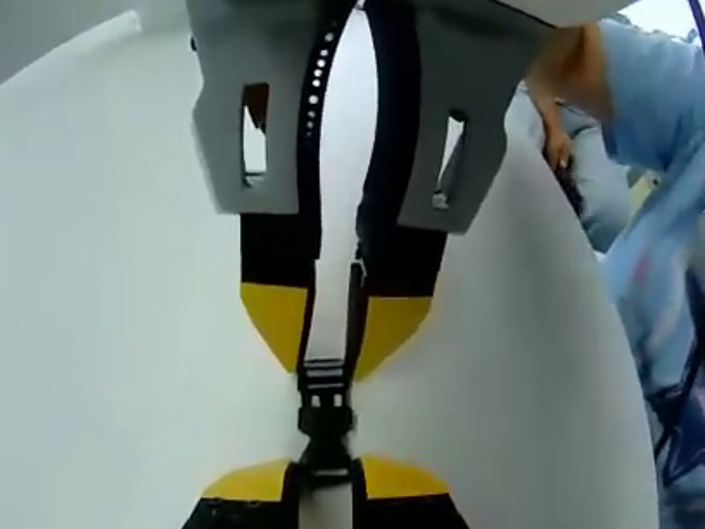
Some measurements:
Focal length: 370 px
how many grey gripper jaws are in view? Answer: There are two grey jaws, one on the left and one on the right.
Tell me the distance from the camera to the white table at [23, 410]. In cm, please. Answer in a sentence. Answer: It's 11.0cm away.
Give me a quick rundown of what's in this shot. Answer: A grey two-jaw gripper comes in from the top over a white surface with a curved edge. Below it are black and yellow pieces and black straps joined by a buckle. On the right there's someone in light blue clothing, with another person's arm partly visible behind.
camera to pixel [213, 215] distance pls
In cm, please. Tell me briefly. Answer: Roughly 20.0cm from the viewpoint.
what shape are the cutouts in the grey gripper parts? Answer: Narrow upright slots, roughly rectangular
